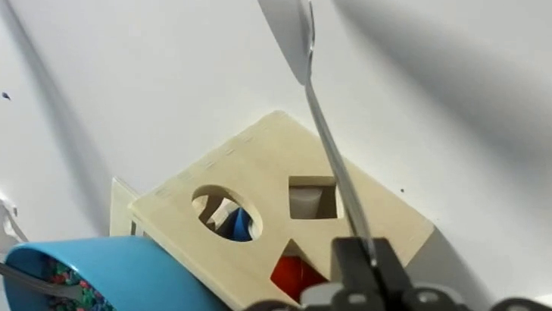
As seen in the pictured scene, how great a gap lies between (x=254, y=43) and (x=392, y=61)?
107 millimetres

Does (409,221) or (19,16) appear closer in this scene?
(409,221)

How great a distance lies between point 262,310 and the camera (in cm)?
11.8

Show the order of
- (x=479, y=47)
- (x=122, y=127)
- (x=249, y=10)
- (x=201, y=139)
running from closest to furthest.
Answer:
(x=479, y=47)
(x=249, y=10)
(x=201, y=139)
(x=122, y=127)

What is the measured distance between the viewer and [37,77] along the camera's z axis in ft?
2.00

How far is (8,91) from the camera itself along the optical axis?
0.67 metres

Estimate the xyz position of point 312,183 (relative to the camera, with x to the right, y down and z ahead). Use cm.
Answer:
(2.5, 2.0, 37.8)

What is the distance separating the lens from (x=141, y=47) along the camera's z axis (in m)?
0.48

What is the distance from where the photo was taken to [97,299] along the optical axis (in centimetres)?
31.2

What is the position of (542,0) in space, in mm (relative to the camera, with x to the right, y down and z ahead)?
(129, -74, 280)

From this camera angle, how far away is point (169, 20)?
44.4 cm

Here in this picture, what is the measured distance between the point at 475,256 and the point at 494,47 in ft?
0.47

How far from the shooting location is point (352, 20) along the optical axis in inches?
13.71

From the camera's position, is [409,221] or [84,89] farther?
[84,89]

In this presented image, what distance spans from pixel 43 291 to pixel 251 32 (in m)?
0.22

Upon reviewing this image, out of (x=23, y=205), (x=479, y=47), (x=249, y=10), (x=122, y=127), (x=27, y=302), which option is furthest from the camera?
(x=23, y=205)

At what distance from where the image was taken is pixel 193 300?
0.956 ft

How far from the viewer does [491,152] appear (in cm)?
33.1

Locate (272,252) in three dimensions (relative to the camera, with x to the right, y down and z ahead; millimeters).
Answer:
(-2, 57, 323)

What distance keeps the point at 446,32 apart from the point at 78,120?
0.42m

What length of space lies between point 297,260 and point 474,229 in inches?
4.72

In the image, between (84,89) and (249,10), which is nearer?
(249,10)

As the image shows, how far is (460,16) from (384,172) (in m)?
0.12
